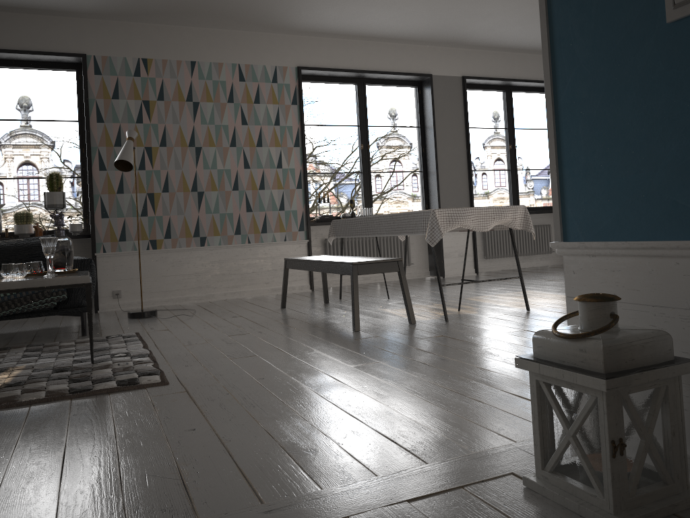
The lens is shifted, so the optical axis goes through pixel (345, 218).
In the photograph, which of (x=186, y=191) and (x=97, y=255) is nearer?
(x=97, y=255)

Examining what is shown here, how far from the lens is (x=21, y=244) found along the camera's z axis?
190 inches

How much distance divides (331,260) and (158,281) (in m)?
2.64

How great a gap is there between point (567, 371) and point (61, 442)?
169 cm

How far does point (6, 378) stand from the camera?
9.96ft

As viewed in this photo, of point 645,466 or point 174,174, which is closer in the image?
point 645,466

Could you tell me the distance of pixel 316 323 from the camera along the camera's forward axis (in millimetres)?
4411

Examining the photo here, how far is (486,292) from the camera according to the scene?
18.9 feet

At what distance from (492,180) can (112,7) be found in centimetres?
4229

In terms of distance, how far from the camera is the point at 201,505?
4.91 feet

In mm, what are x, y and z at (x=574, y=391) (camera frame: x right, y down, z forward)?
(536, 404, 1392)

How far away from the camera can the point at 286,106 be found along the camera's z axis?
692 cm

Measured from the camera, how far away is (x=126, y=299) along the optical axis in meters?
6.13

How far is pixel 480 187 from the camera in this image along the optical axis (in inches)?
1786

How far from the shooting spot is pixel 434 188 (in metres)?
7.69

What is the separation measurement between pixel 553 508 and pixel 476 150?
45428mm

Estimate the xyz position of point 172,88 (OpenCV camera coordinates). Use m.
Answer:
(-1.85, -1.40, 6.42)

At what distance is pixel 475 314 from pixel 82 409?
9.24 ft

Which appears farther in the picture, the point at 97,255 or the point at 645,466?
the point at 97,255

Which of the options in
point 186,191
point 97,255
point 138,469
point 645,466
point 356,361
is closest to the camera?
point 645,466

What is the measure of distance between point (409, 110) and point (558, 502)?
42.9 meters

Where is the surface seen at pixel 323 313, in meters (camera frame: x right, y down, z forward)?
(-0.18, 0.79, 4.95)

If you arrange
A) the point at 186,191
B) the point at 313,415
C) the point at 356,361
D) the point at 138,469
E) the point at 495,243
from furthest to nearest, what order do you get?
the point at 495,243 → the point at 186,191 → the point at 356,361 → the point at 313,415 → the point at 138,469
